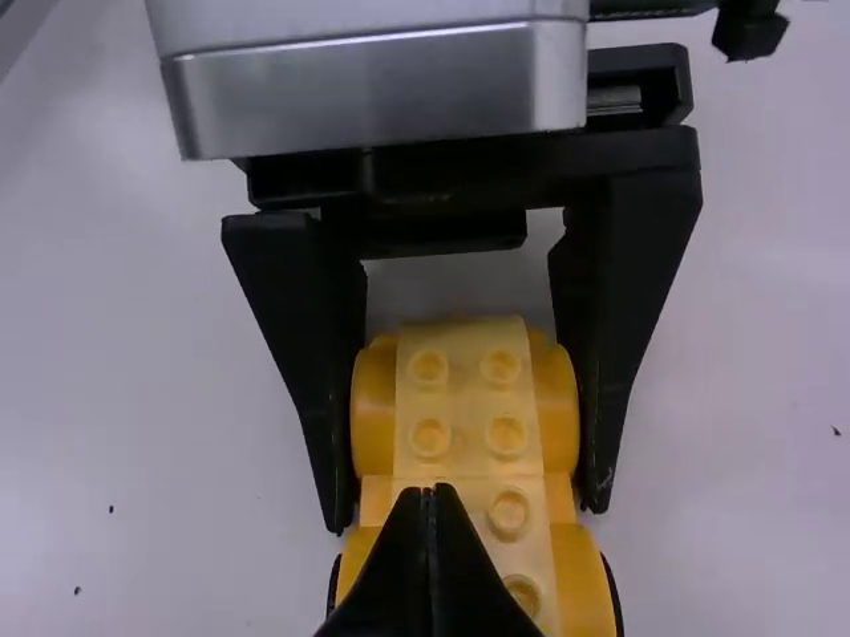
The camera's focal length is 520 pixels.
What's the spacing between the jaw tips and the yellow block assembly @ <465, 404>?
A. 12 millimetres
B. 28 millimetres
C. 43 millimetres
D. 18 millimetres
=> B
